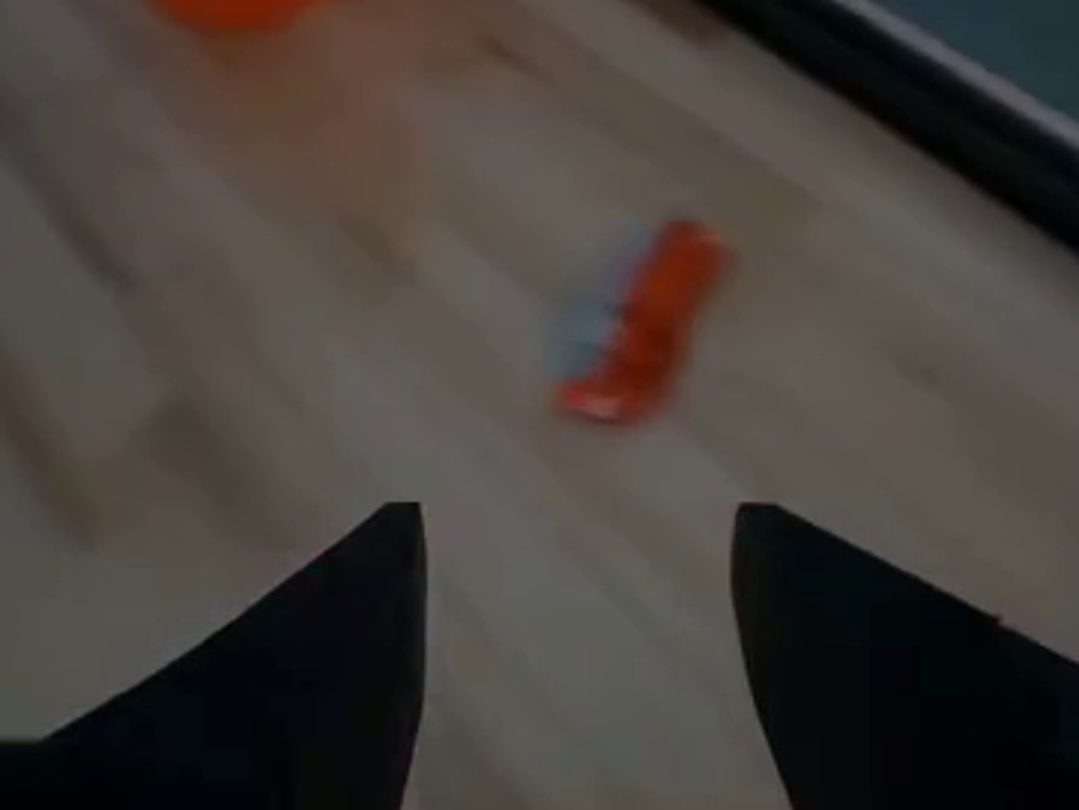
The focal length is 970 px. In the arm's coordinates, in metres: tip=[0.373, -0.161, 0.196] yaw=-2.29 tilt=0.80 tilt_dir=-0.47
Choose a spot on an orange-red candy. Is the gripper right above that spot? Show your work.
Orange-red candy: pixel (635, 324)
Spot straight below the gripper: (702, 704)
Gap right in the image ~ -0.012 m
Gap up in the image ~ 0.118 m
Image right, in the arm's axes = (cos(yaw), sin(yaw)) = (cos(-2.29), sin(-2.29)) = (-0.659, -0.752)
Image up, in the arm's axes = (-sin(yaw), cos(yaw)) = (0.752, -0.659)
Move = gap right * image right + gap up * image up = -0.012 * (-0.659, -0.752) + 0.118 * (0.752, -0.659) = (0.097, -0.069) m
New position = tip + move = (0.373, -0.161) + (0.097, -0.069) = (0.470, -0.230) m
Distance to move = sqrt(0.097**2 + (-0.069)**2) = 0.119 m
Lined up (within 0.02 m)? 0.119 >= 0.02, so no
